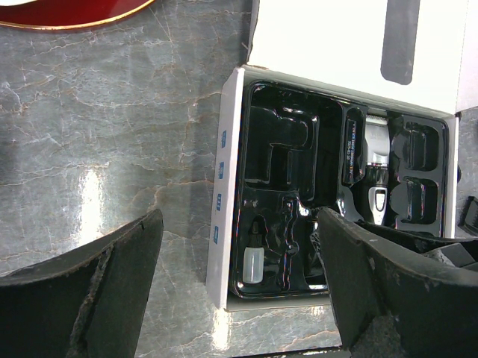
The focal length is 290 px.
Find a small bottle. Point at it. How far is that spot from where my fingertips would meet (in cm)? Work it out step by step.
Where the fingertips would meet: pixel (239, 216), depth ~ 14.9 cm
Small bottle: pixel (252, 271), depth ~ 25.7 cm
Forward = object depth - fingertip depth = 25.7 - 14.9 = 10.8 cm
Right of the fingertips ~ 1.0 cm
Down from the fingertips ~ 6.2 cm
Straight-line distance = sqrt(forward**2 + right**2 + down**2) = sqrt(10.8**2 + 1.0**2 + 6.2**2) = 12.5 cm
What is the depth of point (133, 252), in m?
0.108
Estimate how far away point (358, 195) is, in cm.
30.5
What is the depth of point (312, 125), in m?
0.323
